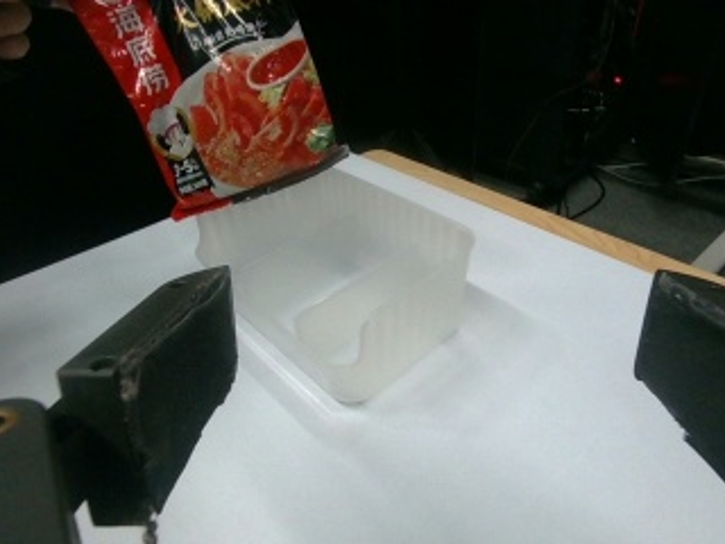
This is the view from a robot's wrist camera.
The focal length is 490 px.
Prompt: Based on this photo, what's the distance between the packet at pixel [218, 96] and the box at pixel [418, 295]?
Response: Somewhere around 19.9 cm.

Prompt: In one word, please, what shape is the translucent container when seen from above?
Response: Rectangular

Prompt: For this image, determine the depth of the packet at pixel [218, 96].
Response: The depth is 35.4 cm.

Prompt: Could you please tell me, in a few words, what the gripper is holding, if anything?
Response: Nothing; its jaws are open.

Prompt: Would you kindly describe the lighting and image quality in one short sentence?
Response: The image is slightly soft and grainy, with a bright tabletop against a very dark background.

Prompt: how far is the point at [306, 62] from the point at [418, 357] in real life
Response: Best guess: 23.6 cm.

Prompt: How far is the point at [467, 198] from where the picture was taken?
Response: 61.5 cm or so.

